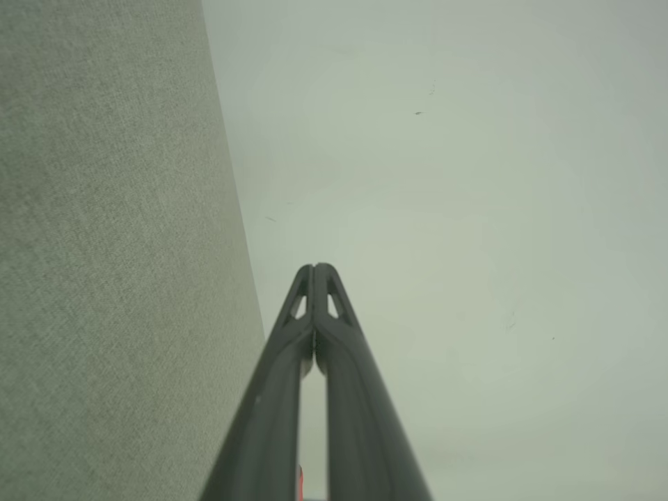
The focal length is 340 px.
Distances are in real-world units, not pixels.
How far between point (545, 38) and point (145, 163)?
515mm

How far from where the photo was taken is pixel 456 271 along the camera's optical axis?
58.5 cm

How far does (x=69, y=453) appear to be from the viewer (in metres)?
0.152

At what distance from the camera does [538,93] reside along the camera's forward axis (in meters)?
0.482

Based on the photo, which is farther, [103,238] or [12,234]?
[103,238]

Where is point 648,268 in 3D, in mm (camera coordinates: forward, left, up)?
(578, -525, -30)

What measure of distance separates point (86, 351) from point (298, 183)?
0.402m

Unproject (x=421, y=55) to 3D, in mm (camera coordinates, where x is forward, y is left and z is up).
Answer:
(466, -116, 260)

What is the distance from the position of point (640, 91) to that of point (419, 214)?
335mm

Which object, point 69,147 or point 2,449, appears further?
point 69,147

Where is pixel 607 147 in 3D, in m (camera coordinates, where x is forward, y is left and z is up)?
(0.507, -0.393, 0.149)

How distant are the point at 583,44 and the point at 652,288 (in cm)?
42.4

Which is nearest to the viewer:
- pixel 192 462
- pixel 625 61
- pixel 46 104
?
pixel 46 104

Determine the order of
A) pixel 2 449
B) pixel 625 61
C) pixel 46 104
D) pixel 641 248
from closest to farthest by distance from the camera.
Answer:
pixel 2 449
pixel 46 104
pixel 625 61
pixel 641 248

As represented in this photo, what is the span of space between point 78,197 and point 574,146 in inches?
23.54

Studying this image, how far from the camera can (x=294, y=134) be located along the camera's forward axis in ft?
1.644

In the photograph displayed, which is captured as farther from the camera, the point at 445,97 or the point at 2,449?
the point at 445,97

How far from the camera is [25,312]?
13.2 cm

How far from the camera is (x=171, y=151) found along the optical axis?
0.863 feet

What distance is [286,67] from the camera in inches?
18.54

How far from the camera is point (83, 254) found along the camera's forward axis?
16.4 cm

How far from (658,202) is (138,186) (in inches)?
27.75

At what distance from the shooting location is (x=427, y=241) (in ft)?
1.847
